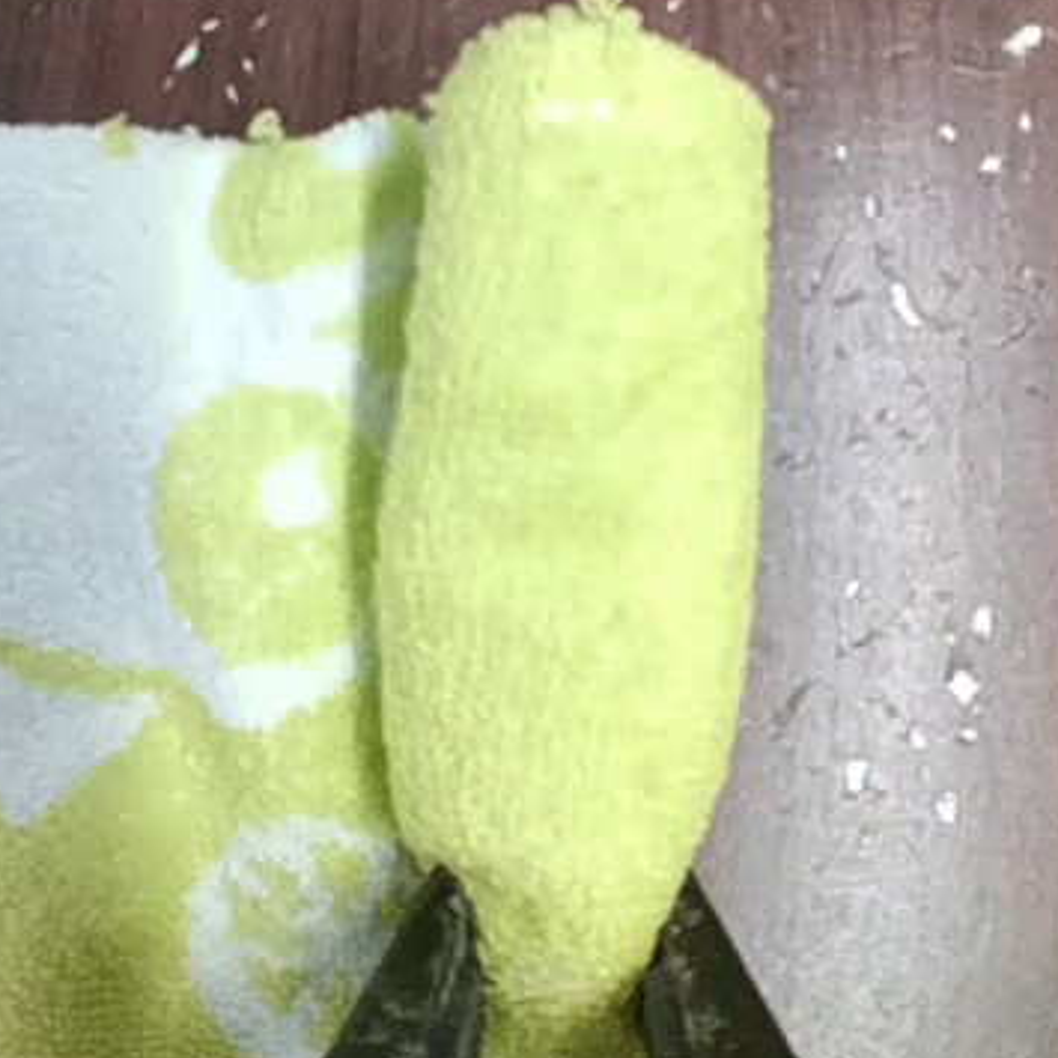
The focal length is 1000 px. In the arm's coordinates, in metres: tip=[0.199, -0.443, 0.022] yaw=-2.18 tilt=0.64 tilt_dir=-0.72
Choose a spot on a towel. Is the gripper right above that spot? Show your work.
Towel: pixel (19, 734)
Where the gripper would land: (560, 910)
Offset right in the picture ≈ -0.056 m
Offset up in the picture ≈ 0.016 m
Picture right, in the arm's axes = (cos(yaw), sin(yaw)) = (cos(-2.18), sin(-2.18)) = (-0.572, -0.820)
Picture up, in the arm's axes = (-sin(yaw), cos(yaw)) = (0.820, -0.572)
Move = offset right * picture right + offset up * picture up = -0.056 * (-0.572, -0.820) + 0.016 * (0.820, -0.572) = (0.045, 0.037) m
Goal = tip + move = (0.199, -0.443) + (0.045, 0.037) = (0.244, -0.406) m
Length of the move = sqrt(0.045^2 + 0.037^2) = 0.058 m
Lined up (within 0.02 m)? 0.058 >= 0.02, so no
